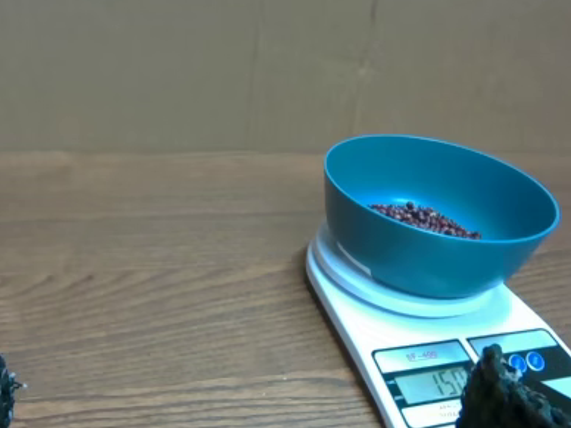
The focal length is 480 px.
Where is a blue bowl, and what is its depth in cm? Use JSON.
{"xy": [386, 168], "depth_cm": 43.3}
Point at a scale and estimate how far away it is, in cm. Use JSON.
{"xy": [415, 340], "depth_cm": 31.9}
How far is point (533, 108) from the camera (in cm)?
69.9
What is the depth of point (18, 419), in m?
0.267
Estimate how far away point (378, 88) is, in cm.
63.8
